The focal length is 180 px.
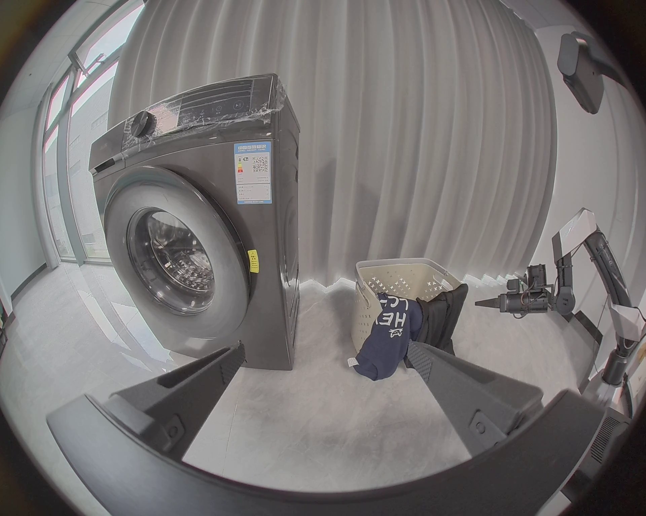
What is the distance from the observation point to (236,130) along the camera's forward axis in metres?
0.238

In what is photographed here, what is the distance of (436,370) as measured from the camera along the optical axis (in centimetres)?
6.8

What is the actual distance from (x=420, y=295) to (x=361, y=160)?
2.376ft

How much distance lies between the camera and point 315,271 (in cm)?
107.1

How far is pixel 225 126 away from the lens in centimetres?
23.0

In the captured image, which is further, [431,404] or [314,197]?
[314,197]

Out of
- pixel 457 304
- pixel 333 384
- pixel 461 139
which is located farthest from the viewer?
pixel 461 139

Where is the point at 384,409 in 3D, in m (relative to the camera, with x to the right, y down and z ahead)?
(0.209, 0.515, 0.458)

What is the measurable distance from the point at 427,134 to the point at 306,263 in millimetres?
965

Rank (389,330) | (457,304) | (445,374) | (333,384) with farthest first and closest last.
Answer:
1. (333,384)
2. (457,304)
3. (389,330)
4. (445,374)

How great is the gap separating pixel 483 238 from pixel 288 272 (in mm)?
1370

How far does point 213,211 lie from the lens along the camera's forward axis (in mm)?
275

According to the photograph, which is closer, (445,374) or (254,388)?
(445,374)

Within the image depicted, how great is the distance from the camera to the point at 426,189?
0.863m

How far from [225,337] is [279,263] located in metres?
0.333

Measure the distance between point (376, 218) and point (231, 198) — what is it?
73.7 centimetres

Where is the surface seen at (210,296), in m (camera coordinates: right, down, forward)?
(-0.285, 0.100, 0.395)

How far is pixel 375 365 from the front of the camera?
0.455m

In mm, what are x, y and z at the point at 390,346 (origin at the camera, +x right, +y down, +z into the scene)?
(185, 246, 433)

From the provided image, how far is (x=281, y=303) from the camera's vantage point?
1.355 feet

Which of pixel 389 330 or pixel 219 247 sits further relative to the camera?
pixel 389 330

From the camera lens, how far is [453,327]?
50.7cm

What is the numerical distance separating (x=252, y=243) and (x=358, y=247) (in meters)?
0.754
